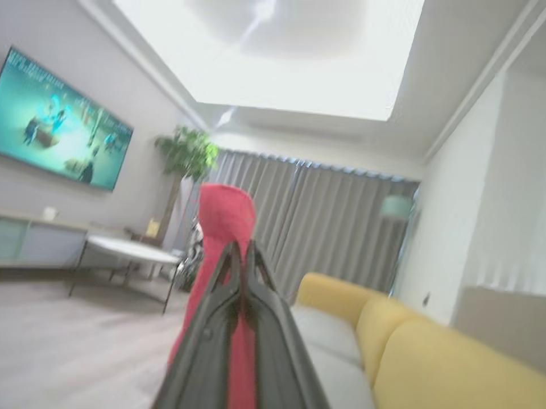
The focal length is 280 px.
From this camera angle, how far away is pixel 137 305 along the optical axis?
7.022 feet

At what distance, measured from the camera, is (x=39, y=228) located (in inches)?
73.00

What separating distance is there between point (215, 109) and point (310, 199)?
1.807 meters

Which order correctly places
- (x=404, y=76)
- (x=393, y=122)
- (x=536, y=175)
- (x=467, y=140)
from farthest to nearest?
(x=393, y=122) → (x=404, y=76) → (x=467, y=140) → (x=536, y=175)

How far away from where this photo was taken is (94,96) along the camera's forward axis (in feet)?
7.890

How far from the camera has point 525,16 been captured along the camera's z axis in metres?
1.564

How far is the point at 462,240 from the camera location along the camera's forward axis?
67.60 inches

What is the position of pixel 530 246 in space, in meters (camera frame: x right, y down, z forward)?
(1.308, 0.215, 1.516)

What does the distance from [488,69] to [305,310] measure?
7.034 ft

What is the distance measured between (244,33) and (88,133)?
5.212 feet

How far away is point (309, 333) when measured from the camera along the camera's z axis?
1.656 meters

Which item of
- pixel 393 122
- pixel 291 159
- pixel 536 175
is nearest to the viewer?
pixel 536 175

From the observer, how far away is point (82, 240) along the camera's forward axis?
87.66 inches

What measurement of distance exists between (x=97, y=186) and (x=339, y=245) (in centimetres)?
282.2

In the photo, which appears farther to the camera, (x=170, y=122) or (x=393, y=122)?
(x=170, y=122)

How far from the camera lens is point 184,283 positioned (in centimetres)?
314.2

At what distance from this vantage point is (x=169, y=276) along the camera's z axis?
3.399 m

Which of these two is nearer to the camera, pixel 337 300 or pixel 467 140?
pixel 467 140

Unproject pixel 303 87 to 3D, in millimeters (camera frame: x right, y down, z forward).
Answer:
(298, -1159, 2927)

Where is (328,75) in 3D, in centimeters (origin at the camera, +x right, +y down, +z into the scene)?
(48.6, -114.6, 266.4)

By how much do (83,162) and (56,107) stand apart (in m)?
0.489

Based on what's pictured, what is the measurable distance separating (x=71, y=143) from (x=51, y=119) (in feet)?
0.792

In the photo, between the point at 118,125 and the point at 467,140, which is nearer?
the point at 467,140
